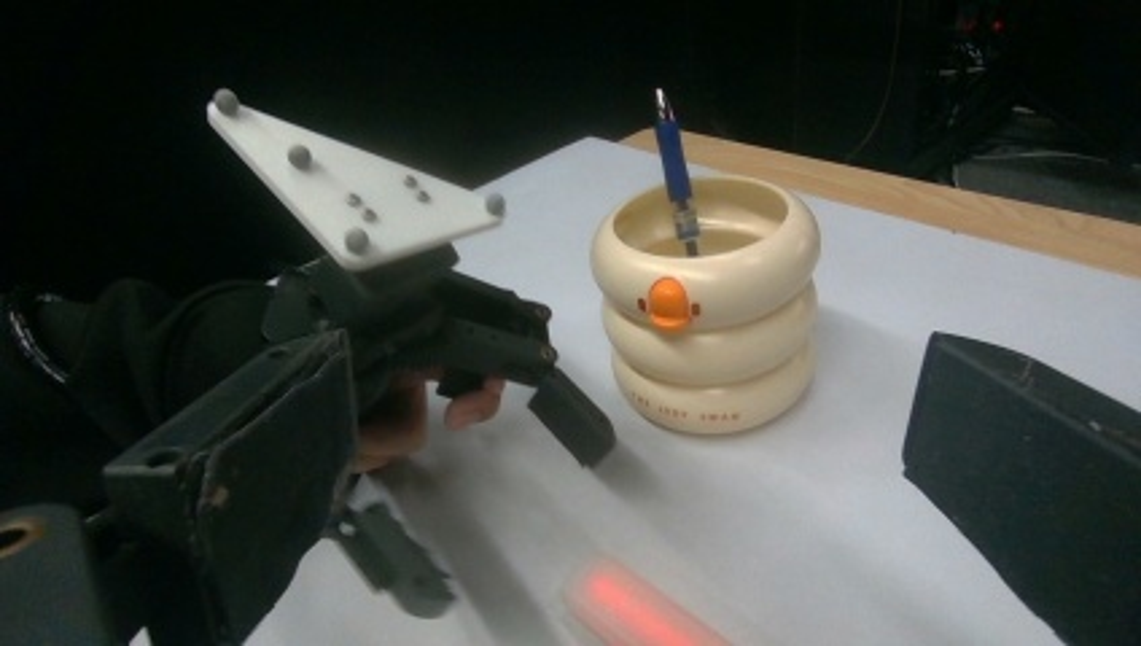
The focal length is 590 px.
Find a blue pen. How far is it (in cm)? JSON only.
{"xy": [668, 130], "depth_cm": 28.2}
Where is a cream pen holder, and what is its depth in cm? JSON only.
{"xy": [711, 313], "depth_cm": 23.6}
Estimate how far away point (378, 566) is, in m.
0.179
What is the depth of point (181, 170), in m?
0.777
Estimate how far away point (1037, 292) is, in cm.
32.3
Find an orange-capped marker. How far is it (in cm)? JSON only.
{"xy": [671, 316], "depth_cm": 23.8}
